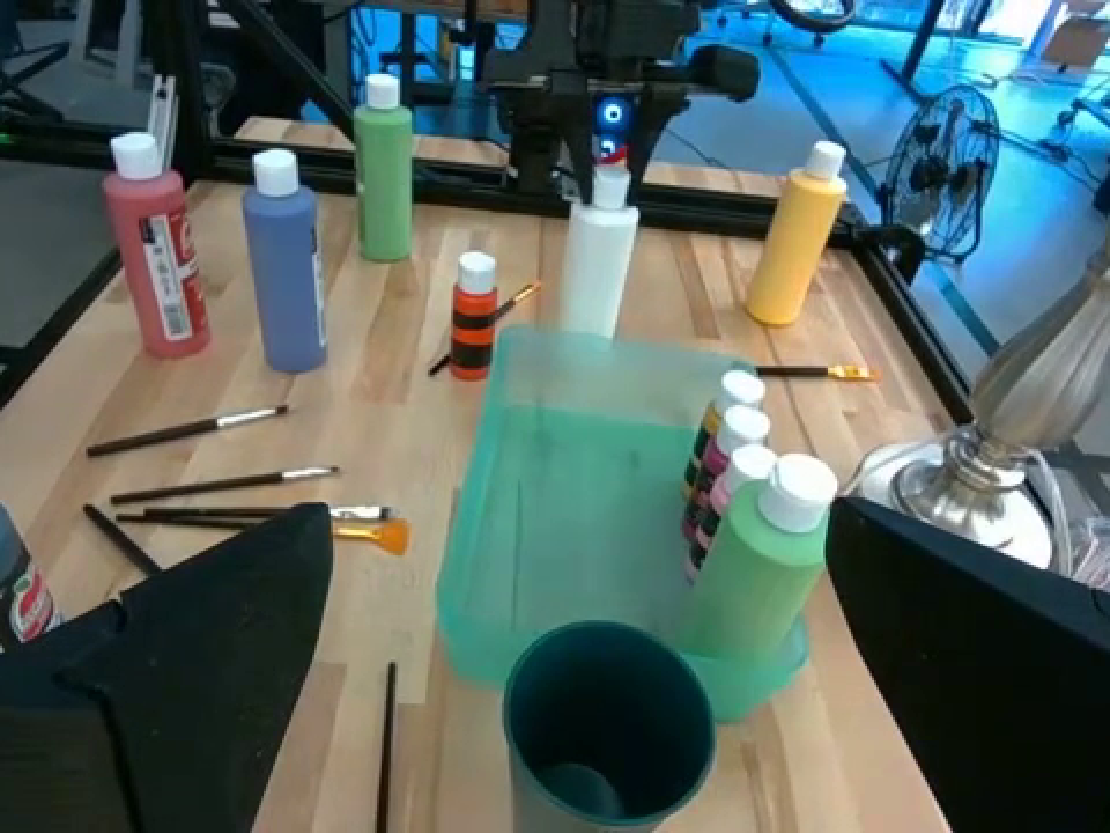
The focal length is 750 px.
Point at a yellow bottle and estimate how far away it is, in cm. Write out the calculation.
Location: (812, 197)
Edge pixels: (763, 322), (833, 143)
Size in the image = √((833 - 763)² + (322 - 143)²) = 192 px
Actual size ≈ 16.6 cm
Distance = focal length × actual size / size in the image = 750 × 16.6 / 192 = 64.8 cm
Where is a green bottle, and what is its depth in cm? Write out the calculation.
Location: (380, 119)
Edge pixels: (383, 75), (383, 260)
Size in the image = 260 - 75 = 185 px
Actual size ≈ 16.3 cm
Distance = focal length × actual size / size in the image = 750 × 16.3 / 185 = 66.1 cm
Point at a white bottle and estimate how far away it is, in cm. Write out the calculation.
Location: (602, 220)
Edge pixels: (567, 243), (629, 254)
Size in the image = √((629 - 567)² + (254 - 243)²) = 63 px
Actual size ≈ 4.6 cm
Distance = focal length × actual size / size in the image = 750 × 4.6 / 63 = 54.8 cm
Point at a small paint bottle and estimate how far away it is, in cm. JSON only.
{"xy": [472, 325], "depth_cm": 56.1}
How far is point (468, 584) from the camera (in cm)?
45.2
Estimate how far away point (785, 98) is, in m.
3.884
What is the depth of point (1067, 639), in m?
0.066
